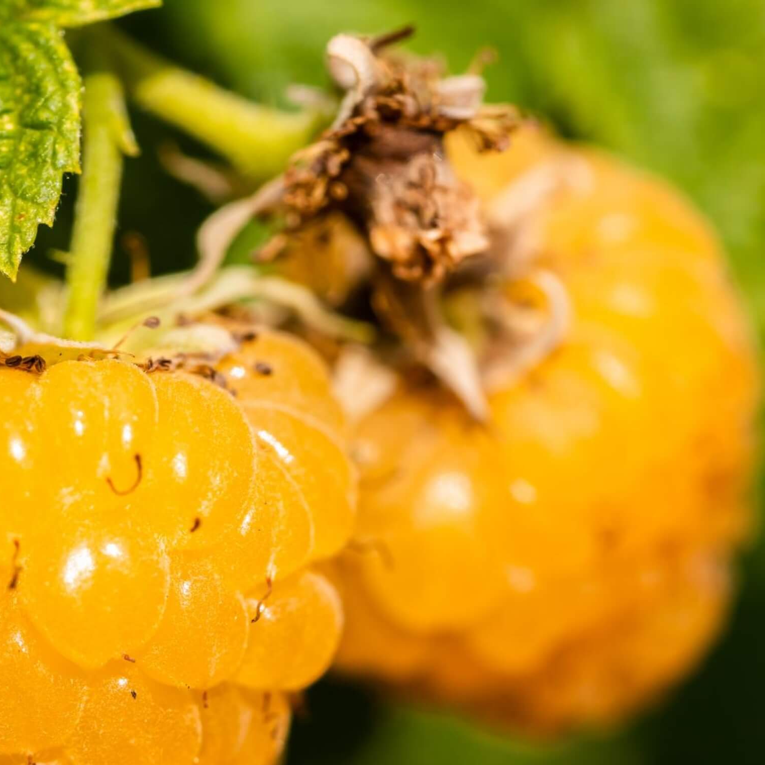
[INFO] true length of the ripe golden raspberry seen at <565, 465>: 19 millimetres
[INFO] the dried calyx physical width: 9 millimetres
